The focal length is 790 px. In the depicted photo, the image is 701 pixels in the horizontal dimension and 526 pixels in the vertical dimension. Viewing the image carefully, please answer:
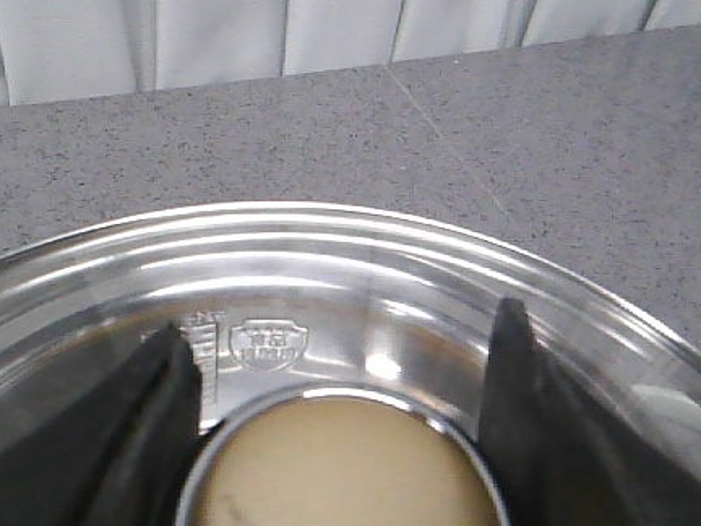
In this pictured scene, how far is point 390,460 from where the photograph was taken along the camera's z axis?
10.2 cm

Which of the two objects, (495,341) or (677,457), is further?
(677,457)

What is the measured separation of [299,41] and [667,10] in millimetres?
362

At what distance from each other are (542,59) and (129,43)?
13.45 inches

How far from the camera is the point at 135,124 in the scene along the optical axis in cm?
52.7

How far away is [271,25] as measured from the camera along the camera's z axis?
569 mm

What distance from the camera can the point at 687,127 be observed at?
0.611 meters

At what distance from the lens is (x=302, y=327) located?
0.209 meters

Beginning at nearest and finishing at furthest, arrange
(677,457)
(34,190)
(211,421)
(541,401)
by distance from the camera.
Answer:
1. (541,401)
2. (677,457)
3. (211,421)
4. (34,190)

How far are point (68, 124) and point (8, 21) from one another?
0.235 feet

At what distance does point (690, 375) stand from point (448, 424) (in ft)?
0.316

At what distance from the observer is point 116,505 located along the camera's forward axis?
0.283ft

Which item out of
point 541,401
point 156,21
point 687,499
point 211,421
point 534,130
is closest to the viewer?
point 687,499

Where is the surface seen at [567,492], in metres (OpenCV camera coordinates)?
(0.025, 0.026, 0.094)

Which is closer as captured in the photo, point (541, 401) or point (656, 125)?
point (541, 401)

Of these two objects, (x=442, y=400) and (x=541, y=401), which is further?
(x=442, y=400)

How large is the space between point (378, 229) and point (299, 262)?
0.073 ft

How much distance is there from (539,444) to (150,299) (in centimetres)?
12.1

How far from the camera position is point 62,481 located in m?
0.079

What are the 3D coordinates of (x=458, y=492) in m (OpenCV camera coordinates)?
(0.013, 0.028, 0.100)

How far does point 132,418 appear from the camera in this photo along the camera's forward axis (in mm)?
94

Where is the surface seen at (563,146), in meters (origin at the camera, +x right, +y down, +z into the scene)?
(0.155, -0.084, 0.572)

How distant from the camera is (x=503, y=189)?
1.728ft
